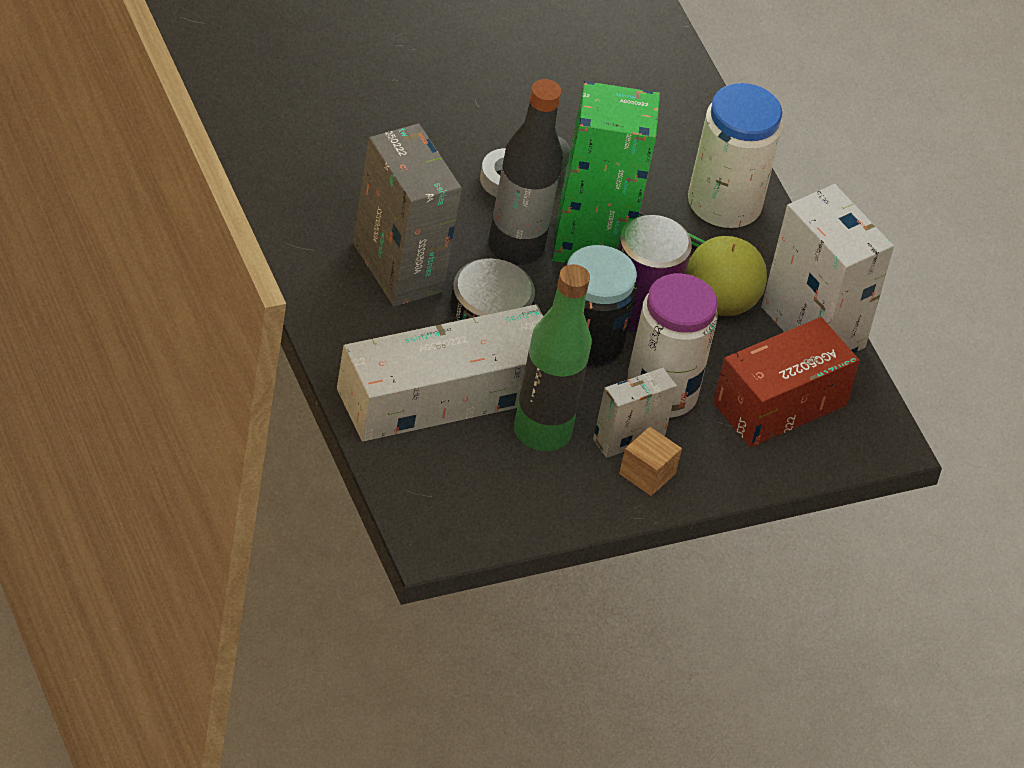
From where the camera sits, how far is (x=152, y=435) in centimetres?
459.9

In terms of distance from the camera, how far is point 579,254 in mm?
4761

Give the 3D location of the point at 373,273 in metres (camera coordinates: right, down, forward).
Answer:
(-0.144, -0.115, 4.851)

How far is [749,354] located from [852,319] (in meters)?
0.133

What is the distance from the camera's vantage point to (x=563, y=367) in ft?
15.188

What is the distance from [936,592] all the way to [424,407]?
103.4cm

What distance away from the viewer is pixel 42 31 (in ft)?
15.384

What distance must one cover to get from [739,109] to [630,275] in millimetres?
246

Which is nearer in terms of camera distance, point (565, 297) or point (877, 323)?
point (565, 297)

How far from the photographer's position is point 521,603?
17.785 feet

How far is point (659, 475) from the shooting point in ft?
15.377

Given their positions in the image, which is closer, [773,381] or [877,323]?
[773,381]

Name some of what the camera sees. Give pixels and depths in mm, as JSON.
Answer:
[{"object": "box", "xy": [634, 410], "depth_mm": 4690}]

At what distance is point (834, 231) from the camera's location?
4.762 metres

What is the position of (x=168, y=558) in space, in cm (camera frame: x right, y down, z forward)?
(-34.1, 17.3, 463.3)

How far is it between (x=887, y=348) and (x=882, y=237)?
1.009 meters

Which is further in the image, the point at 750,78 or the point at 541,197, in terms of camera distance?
the point at 750,78

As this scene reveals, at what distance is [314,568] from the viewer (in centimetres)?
541.5
